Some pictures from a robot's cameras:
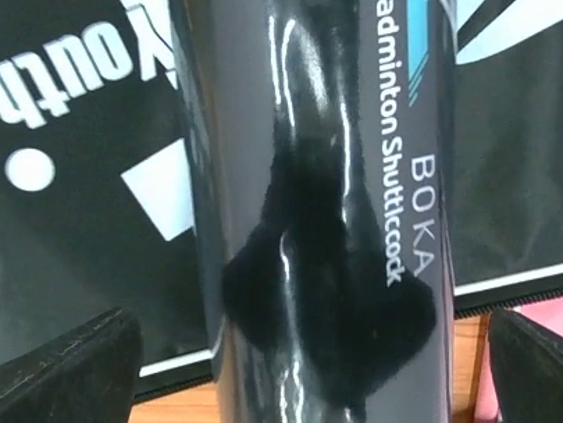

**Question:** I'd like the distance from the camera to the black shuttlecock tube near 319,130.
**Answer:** ~127mm

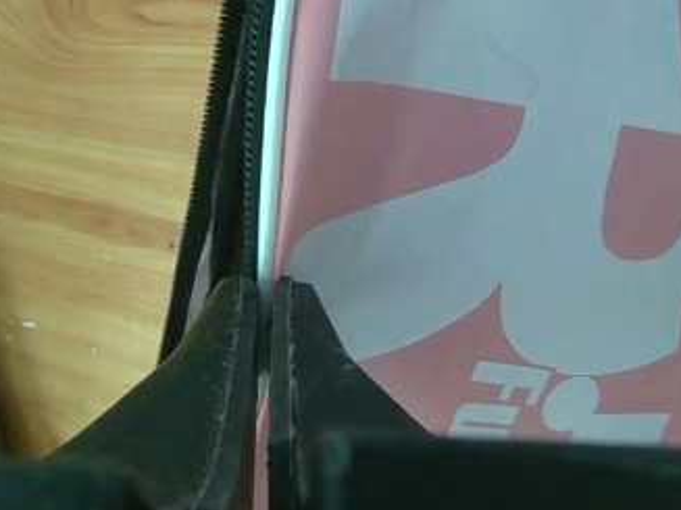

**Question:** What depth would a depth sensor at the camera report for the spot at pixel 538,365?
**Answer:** ~188mm

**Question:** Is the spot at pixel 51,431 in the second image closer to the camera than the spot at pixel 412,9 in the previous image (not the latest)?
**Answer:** no

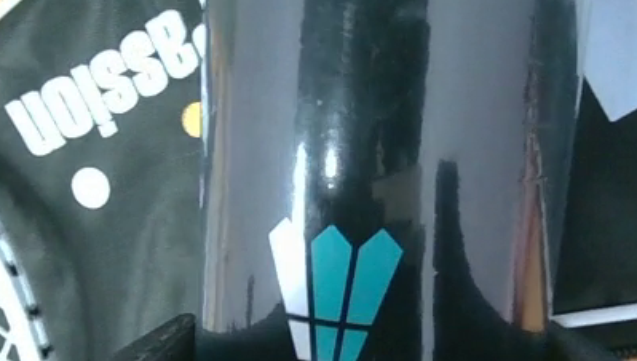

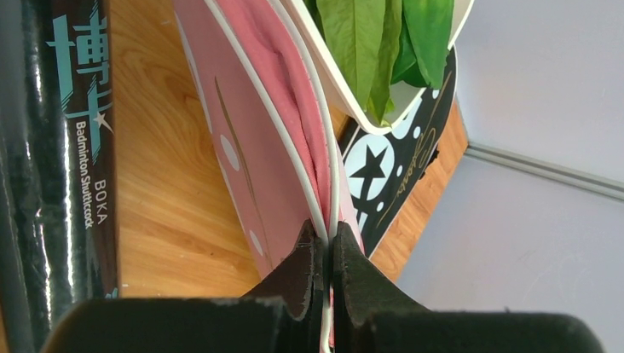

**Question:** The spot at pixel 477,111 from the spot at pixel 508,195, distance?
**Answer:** ~217mm

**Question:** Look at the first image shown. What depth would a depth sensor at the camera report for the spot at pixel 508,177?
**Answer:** ~194mm

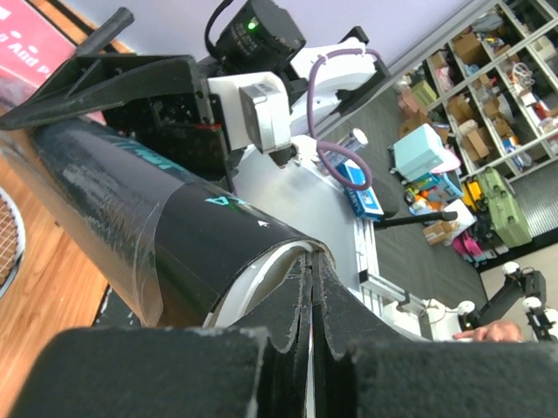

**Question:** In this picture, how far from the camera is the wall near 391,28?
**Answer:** ~715mm

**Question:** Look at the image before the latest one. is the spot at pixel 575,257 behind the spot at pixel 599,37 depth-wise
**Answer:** yes

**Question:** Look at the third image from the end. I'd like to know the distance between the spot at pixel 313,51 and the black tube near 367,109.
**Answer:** ~12mm

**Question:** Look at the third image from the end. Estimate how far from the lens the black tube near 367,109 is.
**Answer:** ~101mm

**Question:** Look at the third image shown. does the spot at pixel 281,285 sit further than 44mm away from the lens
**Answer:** yes

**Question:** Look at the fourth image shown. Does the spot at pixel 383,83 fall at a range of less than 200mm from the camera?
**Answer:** no

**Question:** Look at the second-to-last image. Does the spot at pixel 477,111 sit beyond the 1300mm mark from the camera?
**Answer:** no

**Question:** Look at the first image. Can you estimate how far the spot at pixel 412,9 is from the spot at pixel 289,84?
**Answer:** ~30mm

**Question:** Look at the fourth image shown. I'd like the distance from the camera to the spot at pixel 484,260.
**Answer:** ~781mm

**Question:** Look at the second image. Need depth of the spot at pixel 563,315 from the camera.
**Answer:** ~186mm

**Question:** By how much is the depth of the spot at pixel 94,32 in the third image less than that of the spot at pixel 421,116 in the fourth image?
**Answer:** 383mm

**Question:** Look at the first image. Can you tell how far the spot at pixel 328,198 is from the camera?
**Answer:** ~130mm

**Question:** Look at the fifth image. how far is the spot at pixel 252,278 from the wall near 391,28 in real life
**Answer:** ~738mm

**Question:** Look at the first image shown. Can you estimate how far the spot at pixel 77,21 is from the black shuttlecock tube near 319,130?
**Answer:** ~90mm

